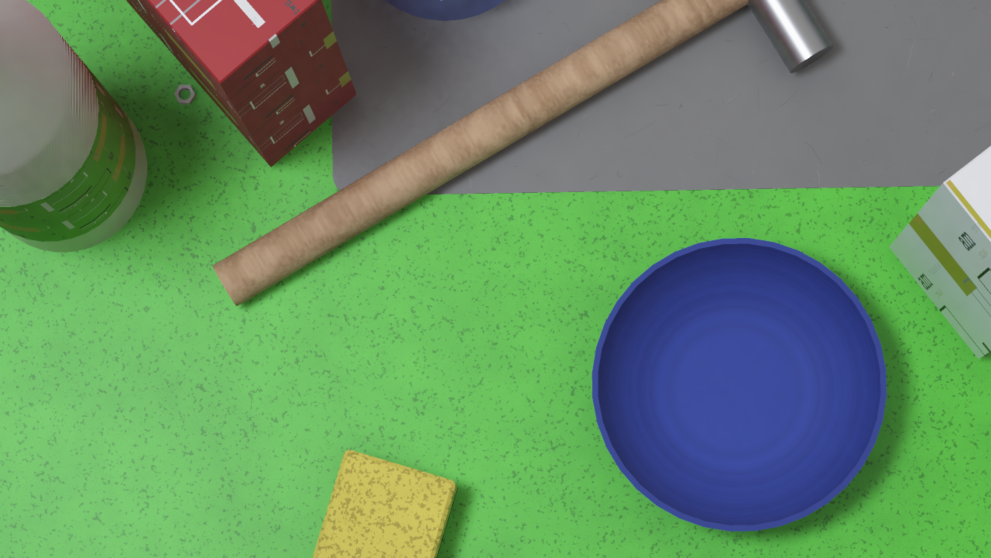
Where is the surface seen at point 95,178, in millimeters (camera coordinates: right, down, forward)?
(-194, -49, 1342)

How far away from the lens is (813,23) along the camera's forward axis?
4.718 feet

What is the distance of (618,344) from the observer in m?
1.420

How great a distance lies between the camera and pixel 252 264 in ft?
4.681

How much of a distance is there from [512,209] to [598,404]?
0.122m

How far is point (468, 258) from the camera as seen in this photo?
1.451 meters

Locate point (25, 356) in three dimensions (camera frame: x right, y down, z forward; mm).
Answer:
(-246, 41, 1450)

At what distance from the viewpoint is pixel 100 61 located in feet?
4.820

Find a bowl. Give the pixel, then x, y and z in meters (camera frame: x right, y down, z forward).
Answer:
(738, 384), at (0.126, 0.055, 1.435)

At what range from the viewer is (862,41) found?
1.460m

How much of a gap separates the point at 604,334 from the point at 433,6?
19.3cm

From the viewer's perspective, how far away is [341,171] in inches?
57.39

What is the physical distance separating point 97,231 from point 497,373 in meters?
0.219

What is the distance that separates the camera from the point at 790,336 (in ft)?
4.716

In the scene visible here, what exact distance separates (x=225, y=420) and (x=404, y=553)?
12.3 cm
